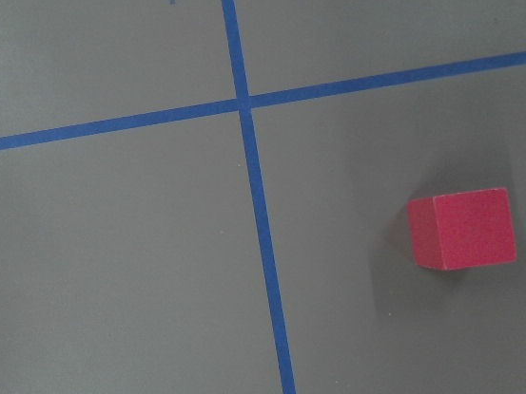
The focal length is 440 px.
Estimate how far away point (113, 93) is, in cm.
35.8
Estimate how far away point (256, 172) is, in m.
0.353
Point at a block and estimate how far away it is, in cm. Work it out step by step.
Pixel: (461, 229)
Edge pixels: (457, 193), (466, 267)
Size in pixels = √((466 - 457)² + (267 - 193)²) = 75 px
Physical size ≈ 5.0 cm
Depth = focal length · physical size / size in pixels = 440 · 5.0 / 75 = 29.3 cm
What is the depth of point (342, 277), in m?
0.349
